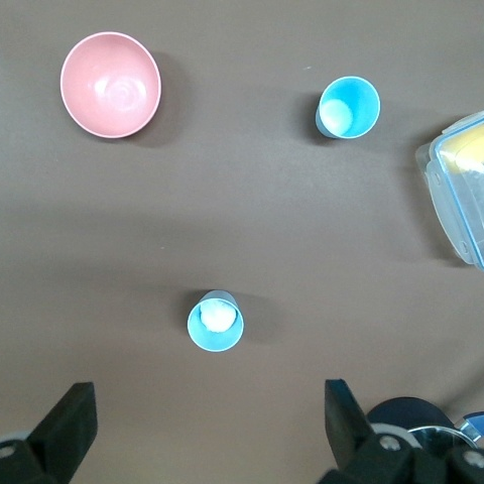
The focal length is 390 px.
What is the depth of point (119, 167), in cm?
57.7
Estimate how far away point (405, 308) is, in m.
0.604
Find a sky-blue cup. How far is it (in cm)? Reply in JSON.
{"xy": [348, 106], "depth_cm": 55.1}
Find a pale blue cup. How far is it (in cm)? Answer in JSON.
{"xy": [215, 320], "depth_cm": 58.3}
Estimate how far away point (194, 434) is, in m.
0.645
